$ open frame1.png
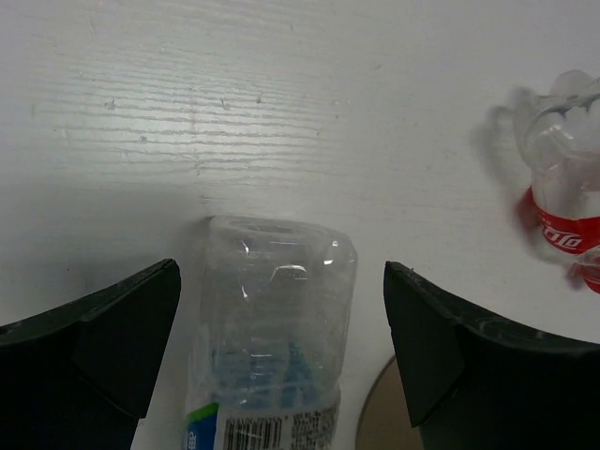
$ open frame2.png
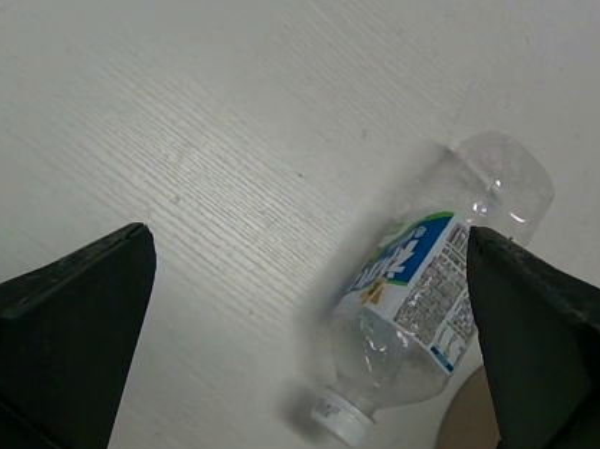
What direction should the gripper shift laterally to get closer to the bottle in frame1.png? right
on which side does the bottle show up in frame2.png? right
